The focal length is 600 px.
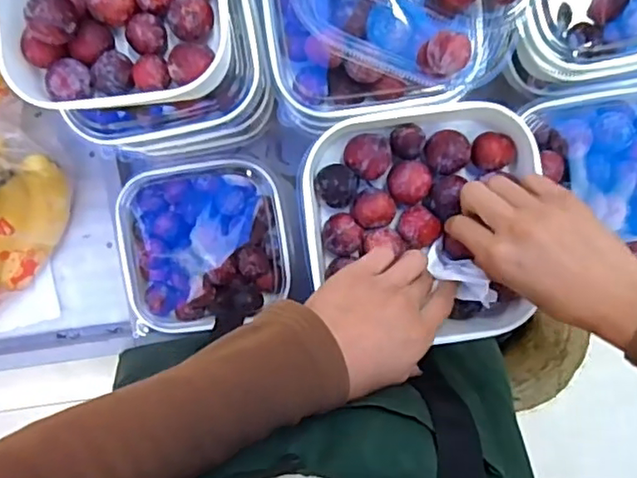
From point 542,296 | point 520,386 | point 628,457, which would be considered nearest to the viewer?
point 542,296

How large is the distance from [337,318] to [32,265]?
0.42 m

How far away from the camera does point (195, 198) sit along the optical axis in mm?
618

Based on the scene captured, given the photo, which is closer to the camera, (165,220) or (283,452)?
(283,452)

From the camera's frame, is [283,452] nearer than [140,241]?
Yes

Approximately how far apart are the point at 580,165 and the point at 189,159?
0.38m

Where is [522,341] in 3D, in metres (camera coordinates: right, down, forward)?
(0.414, 0.208, 1.217)

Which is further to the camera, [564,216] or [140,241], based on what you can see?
[140,241]

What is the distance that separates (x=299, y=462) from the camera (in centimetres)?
32.6

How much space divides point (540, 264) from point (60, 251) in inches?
20.07

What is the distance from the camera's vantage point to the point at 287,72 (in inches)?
20.44

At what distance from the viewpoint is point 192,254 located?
61.3cm

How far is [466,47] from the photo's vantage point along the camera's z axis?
0.44 meters

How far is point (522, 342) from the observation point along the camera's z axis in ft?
3.99

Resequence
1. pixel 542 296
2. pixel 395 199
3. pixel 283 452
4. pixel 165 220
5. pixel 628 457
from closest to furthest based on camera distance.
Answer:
1. pixel 283 452
2. pixel 542 296
3. pixel 395 199
4. pixel 165 220
5. pixel 628 457

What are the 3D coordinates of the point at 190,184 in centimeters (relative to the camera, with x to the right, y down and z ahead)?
(-13.2, -5.6, 62.1)

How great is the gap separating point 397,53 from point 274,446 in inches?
12.26

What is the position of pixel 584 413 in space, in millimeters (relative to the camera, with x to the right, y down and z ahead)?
(626, 410, 1412)

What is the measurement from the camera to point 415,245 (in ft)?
1.49

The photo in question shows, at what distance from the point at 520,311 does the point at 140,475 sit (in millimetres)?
296

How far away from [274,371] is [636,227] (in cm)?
38.5

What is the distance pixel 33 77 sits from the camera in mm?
448

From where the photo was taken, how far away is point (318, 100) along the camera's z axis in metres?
0.50
